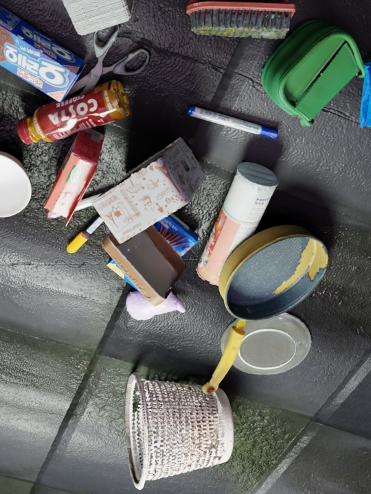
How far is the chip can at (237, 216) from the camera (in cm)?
106.3
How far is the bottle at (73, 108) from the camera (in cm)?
96.3
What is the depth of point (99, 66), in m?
0.944
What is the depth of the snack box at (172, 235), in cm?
112.3
